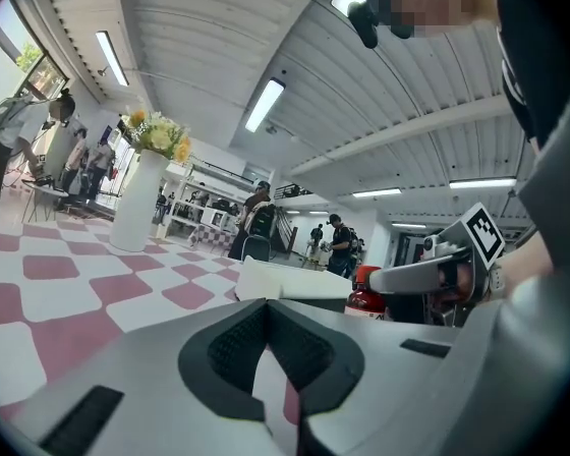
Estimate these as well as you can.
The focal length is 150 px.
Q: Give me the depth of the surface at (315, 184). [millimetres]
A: 4753 millimetres
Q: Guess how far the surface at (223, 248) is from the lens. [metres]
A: 1.946 metres
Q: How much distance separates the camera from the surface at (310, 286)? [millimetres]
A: 251 millimetres
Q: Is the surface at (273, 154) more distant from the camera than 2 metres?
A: yes
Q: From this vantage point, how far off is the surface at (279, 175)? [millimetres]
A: 4153 millimetres
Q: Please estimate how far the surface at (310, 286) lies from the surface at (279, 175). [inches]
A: 165.7 inches
